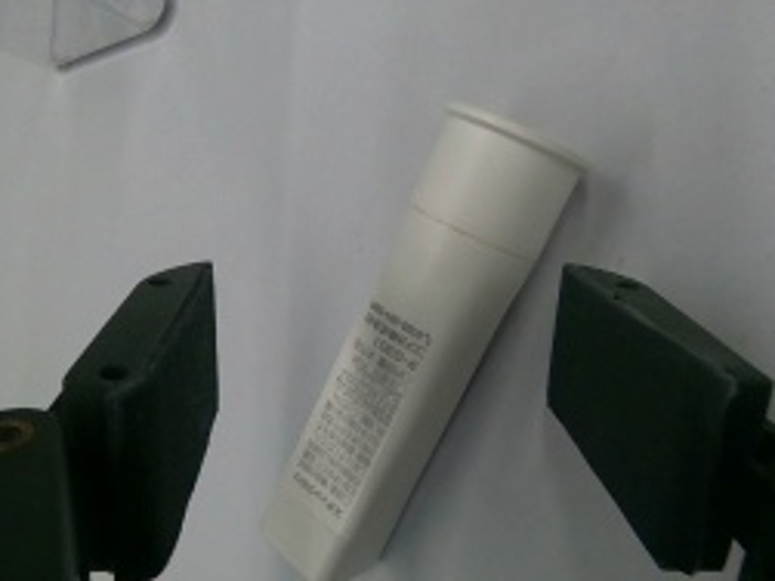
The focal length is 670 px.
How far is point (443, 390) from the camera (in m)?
0.120
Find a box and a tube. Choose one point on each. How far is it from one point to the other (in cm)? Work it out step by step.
Box: pixel (20, 1), depth ≈ 17.5 cm
Tube: pixel (424, 338), depth ≈ 11.6 cm
Offset in the image plane ≈ 13.1 cm
Depth offset = 17.5 - 11.6 = 5.9 cm
Distance = sqrt(offset in the image plane^2 + depth offset^2) = sqrt(13.1^2 + 5.9^2) = 14.4 cm
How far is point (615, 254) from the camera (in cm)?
11.9
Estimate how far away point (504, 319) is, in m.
0.129
